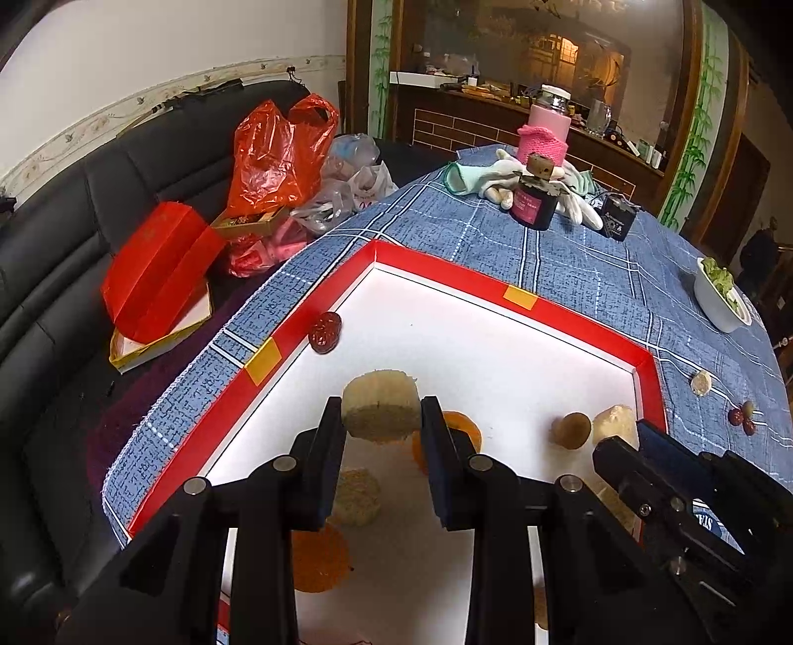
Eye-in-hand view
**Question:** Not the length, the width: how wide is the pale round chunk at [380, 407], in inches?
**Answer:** 1.1 in.

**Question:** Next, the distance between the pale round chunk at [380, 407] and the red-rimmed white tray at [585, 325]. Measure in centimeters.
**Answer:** 18.7 cm.

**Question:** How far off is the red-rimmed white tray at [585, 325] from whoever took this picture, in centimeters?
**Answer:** 19.9 cm.

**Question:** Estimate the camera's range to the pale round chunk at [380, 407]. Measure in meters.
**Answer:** 0.103 m.

